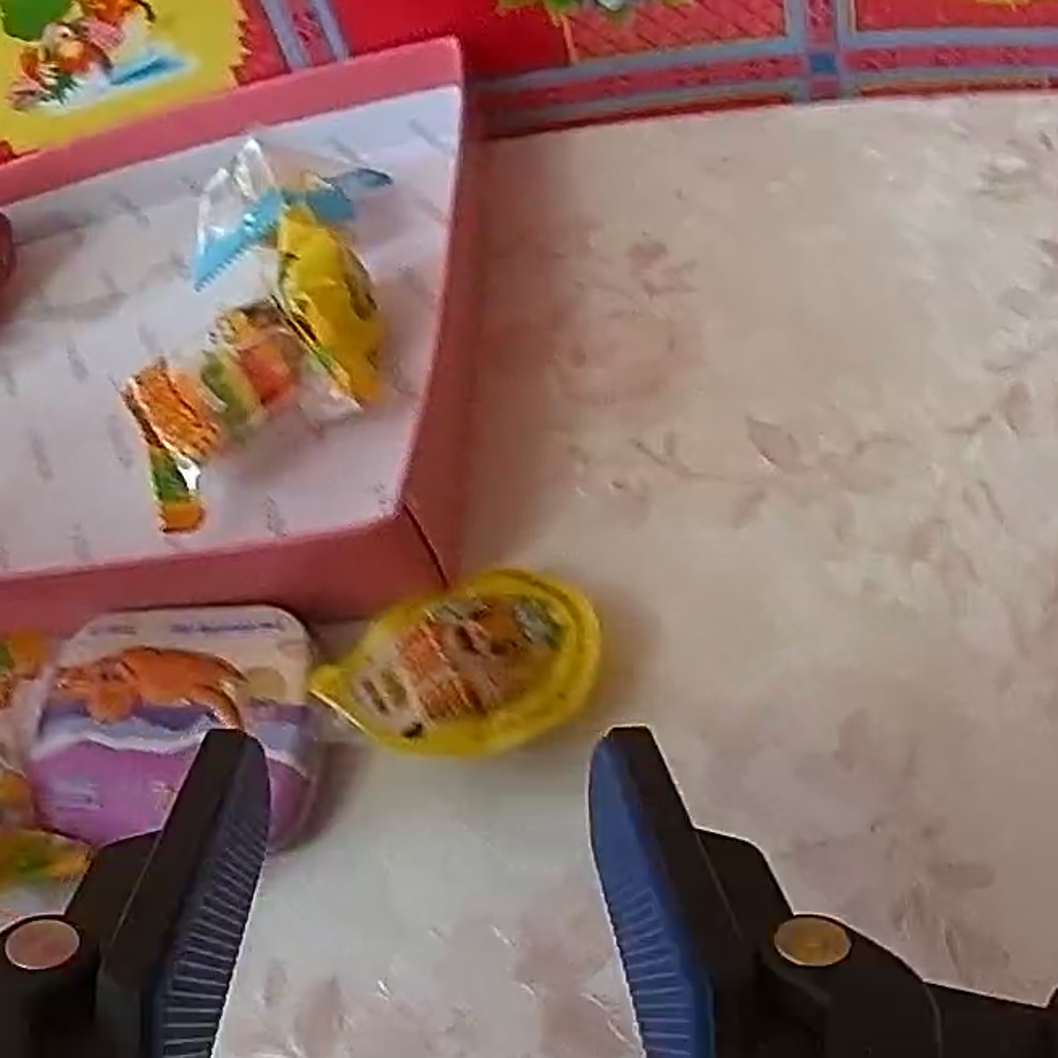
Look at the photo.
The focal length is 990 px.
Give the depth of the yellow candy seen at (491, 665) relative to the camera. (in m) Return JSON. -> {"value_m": 0.159}
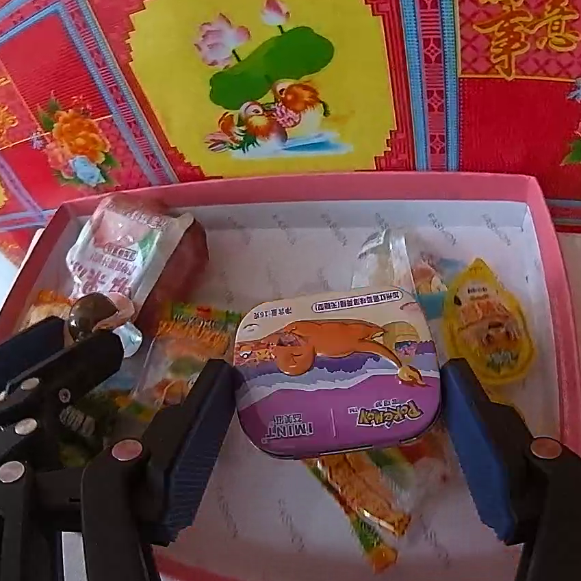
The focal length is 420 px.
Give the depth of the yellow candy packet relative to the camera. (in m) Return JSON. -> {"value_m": 0.147}
